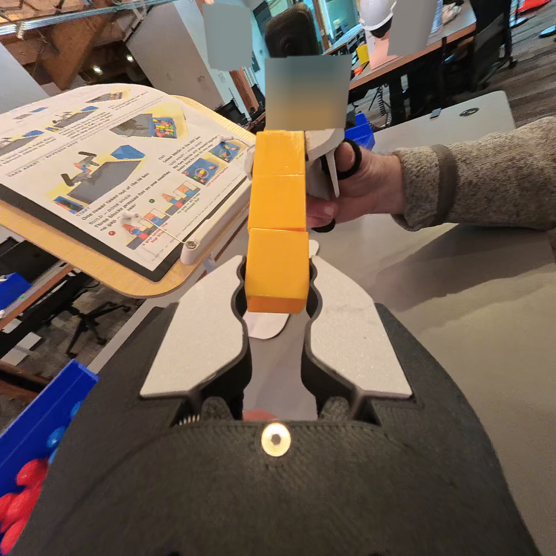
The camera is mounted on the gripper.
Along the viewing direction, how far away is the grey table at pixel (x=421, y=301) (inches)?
about 11.3 inches
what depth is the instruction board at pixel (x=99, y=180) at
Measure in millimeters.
about 288 millimeters
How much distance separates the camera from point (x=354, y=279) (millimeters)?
about 358 millimeters
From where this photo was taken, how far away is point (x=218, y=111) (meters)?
about 3.762 meters
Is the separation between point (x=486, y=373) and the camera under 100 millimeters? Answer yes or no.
no
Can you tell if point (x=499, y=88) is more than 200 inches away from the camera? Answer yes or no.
no
